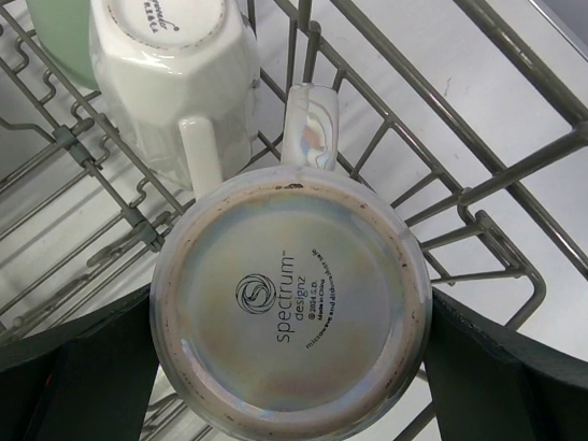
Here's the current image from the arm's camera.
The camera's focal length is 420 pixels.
The gripper's remaining advance to be level with the white mug at (x=172, y=74) is 0.083 metres.
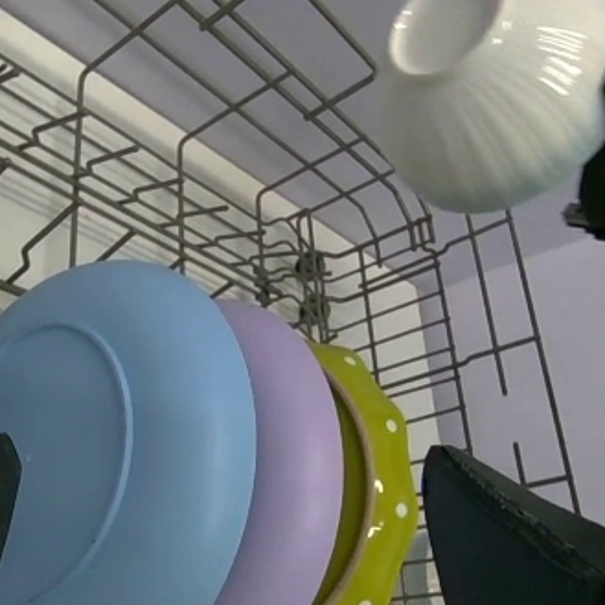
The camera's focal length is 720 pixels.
The gripper's remaining advance to be level with the blue plate at (x=103, y=480) is 0.058 metres.
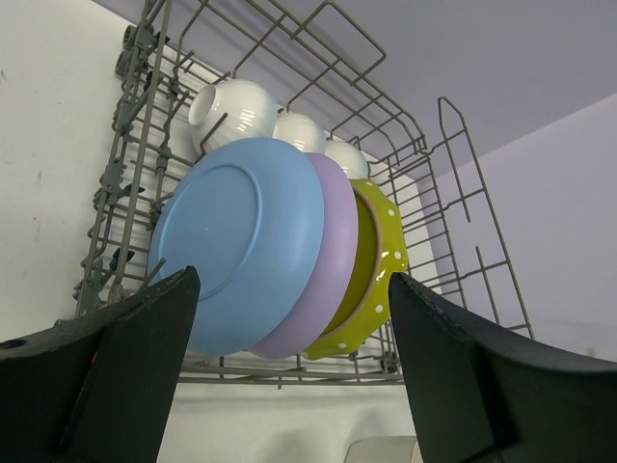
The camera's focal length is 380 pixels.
The gripper's remaining advance to be level with the blue plate at (x=236, y=236) is 0.098 metres.
